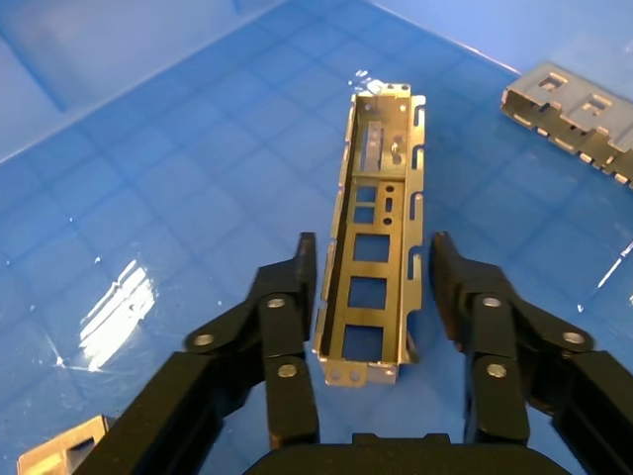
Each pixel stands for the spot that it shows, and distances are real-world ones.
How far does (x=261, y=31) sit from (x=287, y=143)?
105 millimetres

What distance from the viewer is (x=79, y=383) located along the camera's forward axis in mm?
176

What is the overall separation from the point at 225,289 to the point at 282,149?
81 mm

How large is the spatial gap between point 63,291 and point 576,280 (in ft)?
0.722

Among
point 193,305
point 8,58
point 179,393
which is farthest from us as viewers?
point 8,58

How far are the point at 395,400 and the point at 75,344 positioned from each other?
0.133 metres

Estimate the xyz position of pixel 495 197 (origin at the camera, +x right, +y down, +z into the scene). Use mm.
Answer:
(81, -18, 190)

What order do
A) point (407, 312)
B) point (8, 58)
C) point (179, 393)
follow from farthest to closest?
point (8, 58), point (407, 312), point (179, 393)

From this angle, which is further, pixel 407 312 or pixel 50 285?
pixel 50 285

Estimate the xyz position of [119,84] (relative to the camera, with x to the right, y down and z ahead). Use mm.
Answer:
(-119, -93, 270)

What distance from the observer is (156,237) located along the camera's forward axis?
0.210 metres

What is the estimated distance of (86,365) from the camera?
0.180 meters

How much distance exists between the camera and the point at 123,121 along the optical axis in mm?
257

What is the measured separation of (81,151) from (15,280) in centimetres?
7.9

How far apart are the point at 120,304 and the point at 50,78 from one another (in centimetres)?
14.5

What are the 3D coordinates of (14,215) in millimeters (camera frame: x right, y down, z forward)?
(-154, -11, 231)

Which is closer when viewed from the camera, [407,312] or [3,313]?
[407,312]

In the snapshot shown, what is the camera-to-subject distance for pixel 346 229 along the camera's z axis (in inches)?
7.26

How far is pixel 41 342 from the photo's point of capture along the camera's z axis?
189 millimetres

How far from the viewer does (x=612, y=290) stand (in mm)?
159

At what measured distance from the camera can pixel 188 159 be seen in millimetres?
234

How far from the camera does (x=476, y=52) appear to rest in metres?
0.244

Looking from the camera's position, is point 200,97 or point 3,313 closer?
point 3,313
